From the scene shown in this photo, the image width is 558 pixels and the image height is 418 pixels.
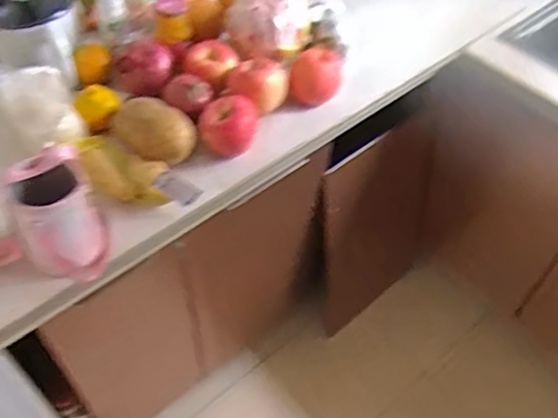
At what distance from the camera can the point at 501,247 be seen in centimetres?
157.4

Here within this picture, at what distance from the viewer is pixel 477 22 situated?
168.2 cm

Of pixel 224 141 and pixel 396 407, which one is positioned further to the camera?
pixel 396 407

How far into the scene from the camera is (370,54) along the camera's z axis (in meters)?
1.165

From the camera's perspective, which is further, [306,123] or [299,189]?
[299,189]

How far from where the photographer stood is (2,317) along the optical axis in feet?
2.430

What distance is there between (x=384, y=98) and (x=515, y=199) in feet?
2.136

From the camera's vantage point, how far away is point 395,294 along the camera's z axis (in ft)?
5.454

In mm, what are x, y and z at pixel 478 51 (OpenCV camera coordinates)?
(427, -336, 1227)

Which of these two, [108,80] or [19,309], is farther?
[108,80]

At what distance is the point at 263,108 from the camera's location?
3.246 ft

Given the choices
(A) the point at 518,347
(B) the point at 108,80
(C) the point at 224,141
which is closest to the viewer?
(C) the point at 224,141

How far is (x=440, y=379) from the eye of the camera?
1.525 meters

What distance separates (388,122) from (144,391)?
2.694 feet

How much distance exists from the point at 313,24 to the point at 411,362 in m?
0.960

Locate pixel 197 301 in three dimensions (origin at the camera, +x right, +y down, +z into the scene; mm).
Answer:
(-189, 214, 1332)

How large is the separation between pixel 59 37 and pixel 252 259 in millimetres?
617

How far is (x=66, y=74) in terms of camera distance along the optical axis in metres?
0.983

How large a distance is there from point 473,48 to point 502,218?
1.757 feet

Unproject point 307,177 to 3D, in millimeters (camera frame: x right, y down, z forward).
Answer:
(59, -65, 1178)

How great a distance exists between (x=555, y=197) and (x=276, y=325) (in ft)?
2.591

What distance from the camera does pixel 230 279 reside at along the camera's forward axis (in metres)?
1.329

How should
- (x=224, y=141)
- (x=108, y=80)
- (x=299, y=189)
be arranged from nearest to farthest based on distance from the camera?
(x=224, y=141) < (x=108, y=80) < (x=299, y=189)
